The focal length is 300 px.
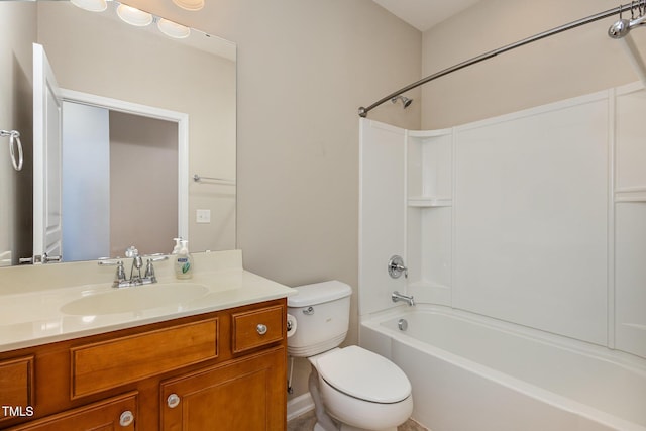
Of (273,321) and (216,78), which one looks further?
(216,78)

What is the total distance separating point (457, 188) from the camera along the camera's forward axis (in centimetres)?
226

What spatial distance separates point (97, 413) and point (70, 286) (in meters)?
0.59

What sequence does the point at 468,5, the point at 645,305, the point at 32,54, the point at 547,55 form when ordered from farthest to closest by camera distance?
1. the point at 468,5
2. the point at 547,55
3. the point at 645,305
4. the point at 32,54

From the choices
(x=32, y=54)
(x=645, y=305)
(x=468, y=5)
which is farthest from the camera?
(x=468, y=5)

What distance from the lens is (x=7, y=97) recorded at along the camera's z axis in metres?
1.05

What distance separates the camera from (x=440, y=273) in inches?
92.8

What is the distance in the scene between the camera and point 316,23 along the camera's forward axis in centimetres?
186

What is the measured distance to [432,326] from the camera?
228cm

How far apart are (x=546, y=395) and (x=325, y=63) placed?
204cm

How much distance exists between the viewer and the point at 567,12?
1822mm

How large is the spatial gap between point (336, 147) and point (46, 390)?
169 cm

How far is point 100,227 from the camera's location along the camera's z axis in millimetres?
1265

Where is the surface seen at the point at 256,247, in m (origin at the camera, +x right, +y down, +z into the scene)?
(-0.36, 0.17, 1.65)

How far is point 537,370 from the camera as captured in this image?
1.79 meters

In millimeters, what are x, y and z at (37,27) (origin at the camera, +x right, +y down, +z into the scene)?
(-1063, -700, 1133)

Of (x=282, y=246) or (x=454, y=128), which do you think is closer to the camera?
(x=282, y=246)

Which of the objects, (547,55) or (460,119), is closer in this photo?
(547,55)

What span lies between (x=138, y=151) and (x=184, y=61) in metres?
0.48

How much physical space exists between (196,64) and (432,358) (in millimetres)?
1925

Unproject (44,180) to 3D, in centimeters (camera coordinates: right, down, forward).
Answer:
(-104, -13, 114)

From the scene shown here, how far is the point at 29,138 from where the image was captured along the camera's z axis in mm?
1122

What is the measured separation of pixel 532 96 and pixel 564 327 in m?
1.44
